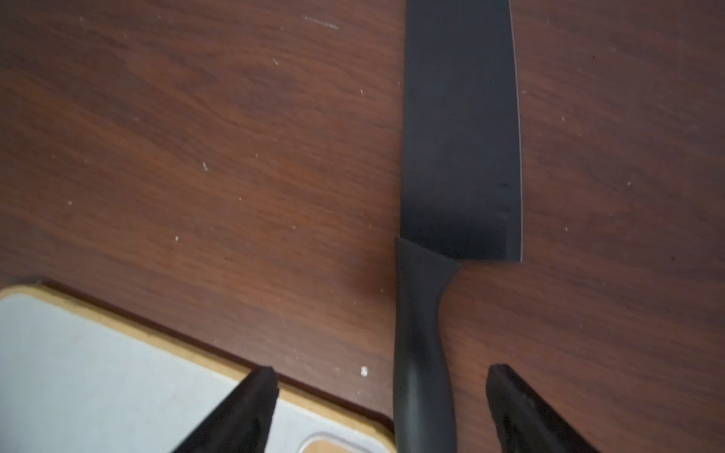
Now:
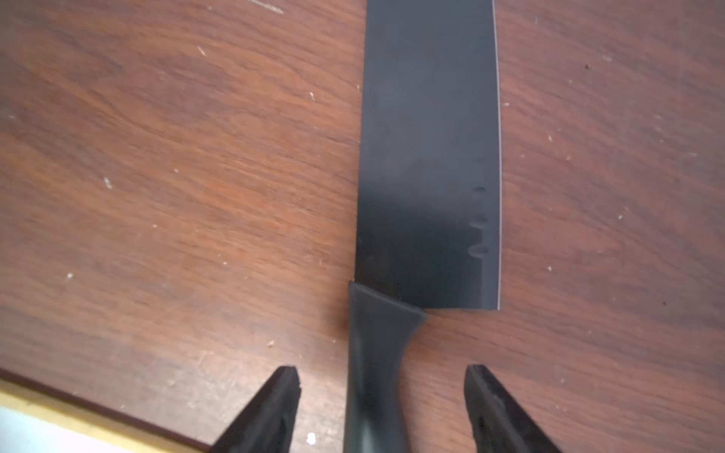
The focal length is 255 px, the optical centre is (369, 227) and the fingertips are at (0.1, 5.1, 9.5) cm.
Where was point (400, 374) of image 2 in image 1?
[438, 318]
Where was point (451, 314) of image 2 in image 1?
[480, 268]
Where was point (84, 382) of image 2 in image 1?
[186, 321]
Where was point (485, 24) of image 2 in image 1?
[502, 27]
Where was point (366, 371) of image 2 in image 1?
[410, 314]
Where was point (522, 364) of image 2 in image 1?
[543, 311]
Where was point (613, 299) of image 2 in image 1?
[625, 256]
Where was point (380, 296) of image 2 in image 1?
[421, 249]
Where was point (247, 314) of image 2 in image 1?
[311, 268]
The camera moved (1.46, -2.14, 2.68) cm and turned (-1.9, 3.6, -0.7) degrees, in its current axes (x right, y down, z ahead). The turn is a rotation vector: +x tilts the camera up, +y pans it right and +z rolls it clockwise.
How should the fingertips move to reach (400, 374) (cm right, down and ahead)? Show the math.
In image 1: (438, 318)
Lens distortion: small
With the camera's turn undone = (438, 318) rotated by (1.9, -3.6, 0.7) degrees = (419, 308)
Parallax in y = 308 - 374 = -66 px
Pixels from centre = 308 - 227 = 81 px
Depth = (focal length × move down - pixels from centre × move ahead) / parallax = (255 × (-2.14) - 81 × 2.68) / (-66) = (-545.7 - 217.08) / (-66) = -762.78 / (-66) = 11.6 cm
Right of the camera ≈ 1.4 cm
Down from the camera ≈ 6.3 cm
Offset = (right, down, depth) - fingertips = (1.4, 6.3, 11.6) - (0.1, 5.1, 9.5) = (1.3, 1.2, 2.1) cm
Is that point where the fingertips would close? no
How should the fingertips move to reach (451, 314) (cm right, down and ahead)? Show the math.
In image 1: (480, 268)
Lens distortion: small
With the camera's turn undone = (480, 268) rotated by (1.9, -3.6, 0.7) degrees = (461, 260)
Parallax in y = 260 - 314 = -54 px
Pixels from centre = 260 - 227 = 33 px
Depth = (focal length × move down - pixels from centre × move ahead) / parallax = (255 × (-2.14) - 33 × 2.68) / (-54) = (-545.7 - 88.44) / (-54) = -634.14 / (-54) = 11.7 cm
Right of the camera ≈ 3.7 cm
Down from the camera ≈ 3.7 cm
Offset = (right, down, depth) - fingertips = (3.7, 3.7, 11.7) - (0.1, 5.1, 9.5) = (3.6, -1.4, 2.2) cm
Is that point where the fingertips would close? no
